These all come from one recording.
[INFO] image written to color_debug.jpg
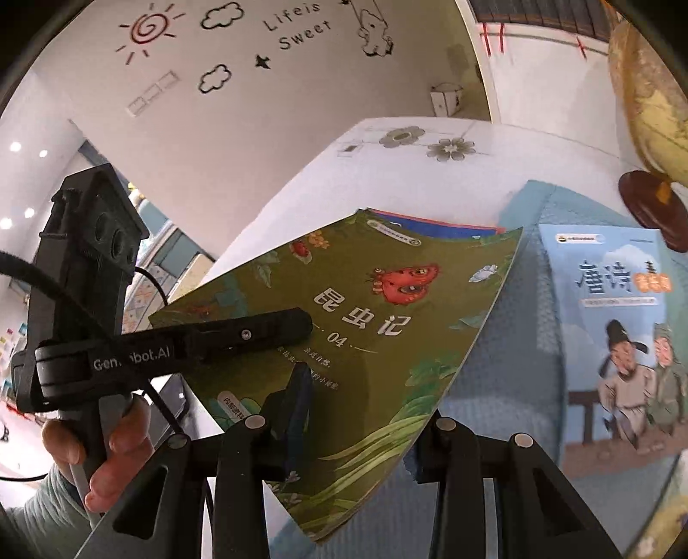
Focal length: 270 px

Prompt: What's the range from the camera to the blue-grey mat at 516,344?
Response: 16.1 cm

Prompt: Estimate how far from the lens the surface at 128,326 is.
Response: 107.5 cm

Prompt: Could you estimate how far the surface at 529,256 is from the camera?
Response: 18.7 cm

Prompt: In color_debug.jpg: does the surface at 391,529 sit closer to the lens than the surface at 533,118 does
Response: yes

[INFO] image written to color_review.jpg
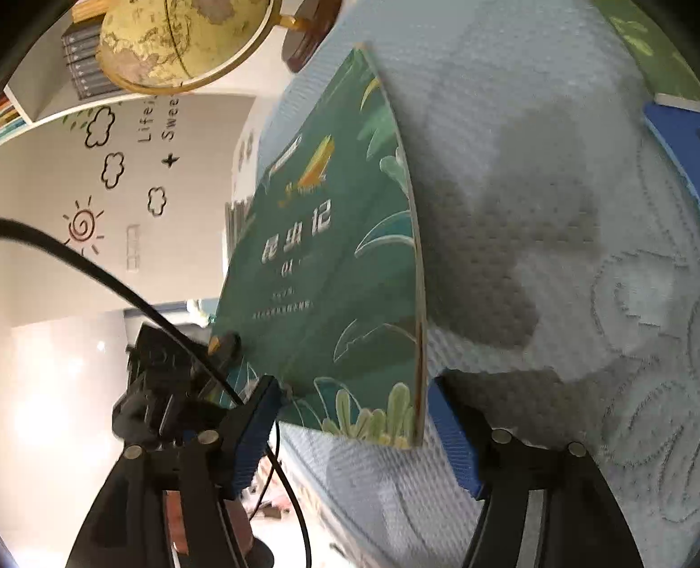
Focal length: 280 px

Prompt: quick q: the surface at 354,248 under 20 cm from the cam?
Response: yes

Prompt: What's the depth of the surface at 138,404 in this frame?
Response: 14.3 cm

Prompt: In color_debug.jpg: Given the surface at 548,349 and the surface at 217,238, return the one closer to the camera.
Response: the surface at 548,349

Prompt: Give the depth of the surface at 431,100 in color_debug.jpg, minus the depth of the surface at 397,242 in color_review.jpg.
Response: 154.6 cm

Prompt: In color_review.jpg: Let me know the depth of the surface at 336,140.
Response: 15.2 cm

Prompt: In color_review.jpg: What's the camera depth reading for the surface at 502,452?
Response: 5.9 cm

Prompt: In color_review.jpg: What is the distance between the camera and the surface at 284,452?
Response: 34.0 cm

